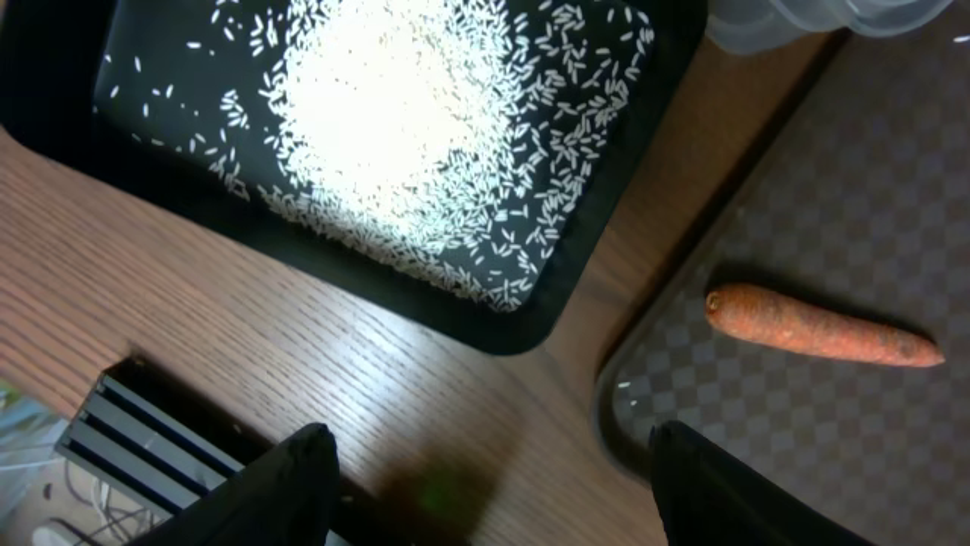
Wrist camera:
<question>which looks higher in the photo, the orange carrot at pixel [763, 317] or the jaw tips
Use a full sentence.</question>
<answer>In the photo, the orange carrot at pixel [763, 317] appears higher than the jaw tips.</answer>
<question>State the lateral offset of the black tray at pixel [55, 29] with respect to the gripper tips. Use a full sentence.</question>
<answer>The sideways correction needed to align the end effector with the black tray at pixel [55, 29] is 19.7 cm to the left.</answer>
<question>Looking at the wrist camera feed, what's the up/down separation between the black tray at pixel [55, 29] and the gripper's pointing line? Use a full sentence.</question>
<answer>Seen from the wrist camera, the black tray at pixel [55, 29] sits off the gripper axis vertically, at 7.4 cm up.</answer>
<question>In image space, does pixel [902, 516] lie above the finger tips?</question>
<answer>No.</answer>
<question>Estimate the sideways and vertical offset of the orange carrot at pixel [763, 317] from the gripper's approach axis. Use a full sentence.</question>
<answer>Move the gripper 13.3 cm to the right and 5.1 cm down.</answer>
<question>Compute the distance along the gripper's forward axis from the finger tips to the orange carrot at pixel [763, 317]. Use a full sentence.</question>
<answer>In the gripper's forward direction, the gap from the tips to the orange carrot measures 13.4 cm.</answer>
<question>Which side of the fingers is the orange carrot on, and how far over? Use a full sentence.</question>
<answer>The arm's lateral step to align the jaws with the orange carrot is 13.3 cm to the right.</answer>
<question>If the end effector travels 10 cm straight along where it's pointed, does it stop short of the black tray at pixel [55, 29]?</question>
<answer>Yes</answer>
